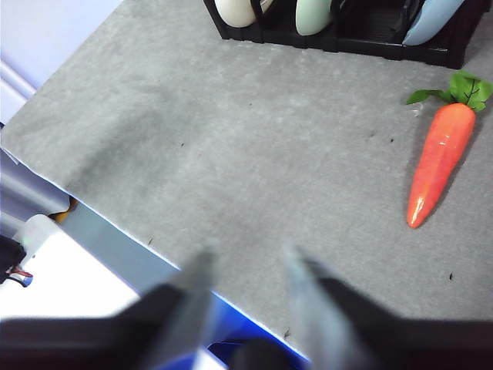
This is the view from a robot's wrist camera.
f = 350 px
**Question:** How should I move, left or right, to get my gripper in line with the carrot at 452,125?
**Answer:** right

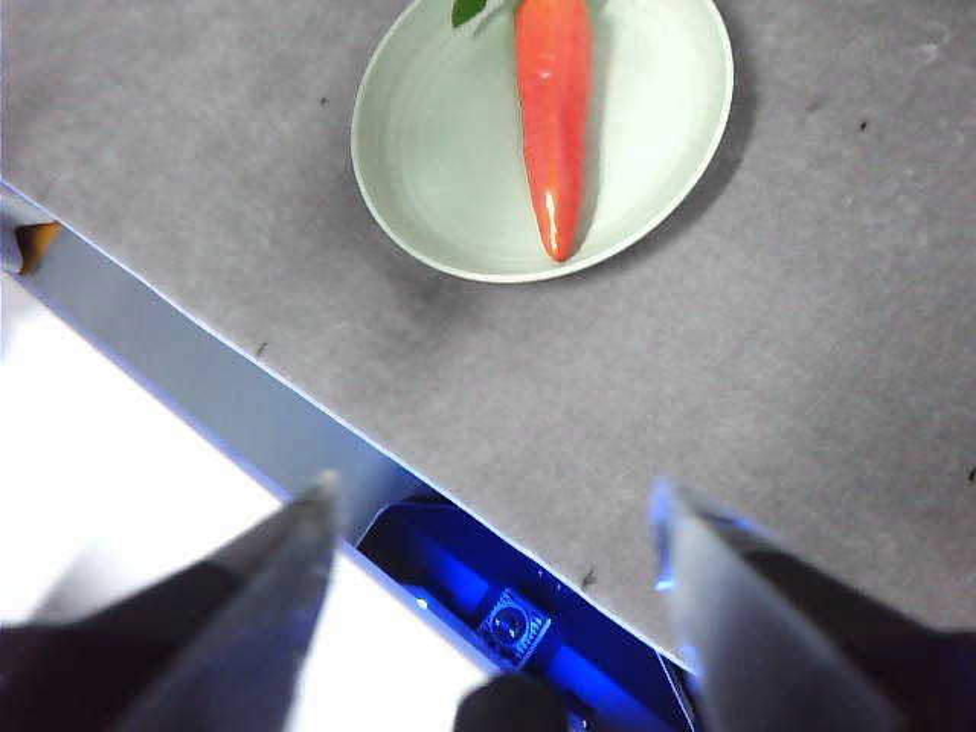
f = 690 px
**Question:** How should I move, left or right, to get my gripper in line with the plate at 438,166?
**Answer:** left

